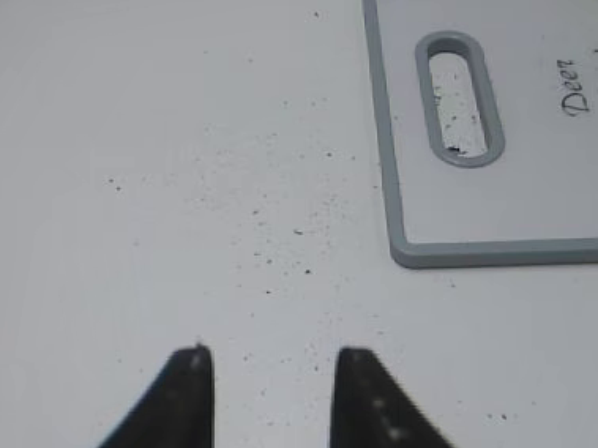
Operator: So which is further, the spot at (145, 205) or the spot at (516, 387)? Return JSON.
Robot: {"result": "spot at (145, 205)"}
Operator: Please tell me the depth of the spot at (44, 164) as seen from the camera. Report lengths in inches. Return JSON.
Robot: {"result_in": 17.8}
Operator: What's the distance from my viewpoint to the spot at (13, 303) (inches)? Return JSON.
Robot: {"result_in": 15.6}
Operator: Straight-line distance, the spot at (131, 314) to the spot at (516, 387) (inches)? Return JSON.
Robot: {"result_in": 7.3}
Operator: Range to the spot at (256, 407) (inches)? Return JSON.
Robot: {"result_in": 14.0}
